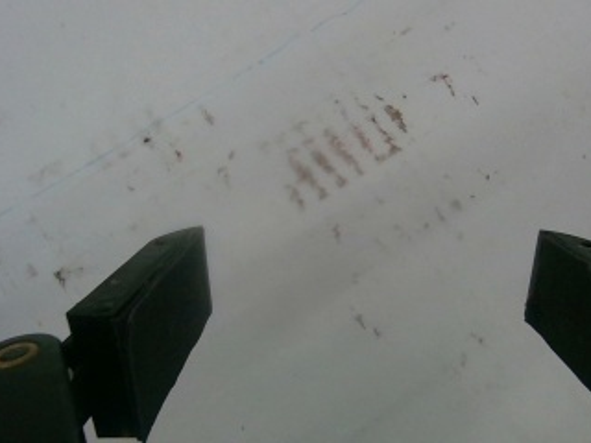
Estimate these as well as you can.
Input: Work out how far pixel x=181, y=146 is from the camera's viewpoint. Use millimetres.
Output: Its depth is about 202 mm.
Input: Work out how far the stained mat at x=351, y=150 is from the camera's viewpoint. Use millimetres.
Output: Its depth is about 202 mm.
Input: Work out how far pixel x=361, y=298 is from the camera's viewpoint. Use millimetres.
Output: Its depth is about 195 mm.
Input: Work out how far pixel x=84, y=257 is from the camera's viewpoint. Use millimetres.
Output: Its depth is about 197 mm.
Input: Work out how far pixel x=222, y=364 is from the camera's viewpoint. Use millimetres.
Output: Its depth is about 193 mm.
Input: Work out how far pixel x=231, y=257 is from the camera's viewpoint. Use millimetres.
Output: Its depth is about 197 mm.
